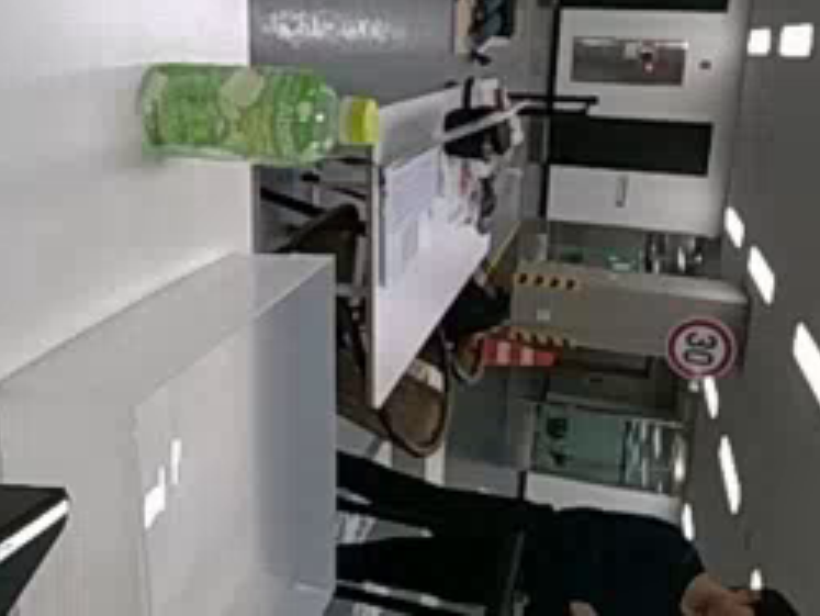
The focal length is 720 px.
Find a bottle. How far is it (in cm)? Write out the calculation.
Pixel: (261, 113)
Edges: (142, 110), (375, 119)
Size in the image = √((375 − 142)² + (119 − 110)²) = 233 px
True size ≈ 15.3 cm
Depth = focal length × true size / size in the image = 720 × 15.3 / 233 = 47.3 cm
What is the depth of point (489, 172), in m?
2.212
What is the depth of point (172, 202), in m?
0.507
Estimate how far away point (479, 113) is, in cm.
172.7
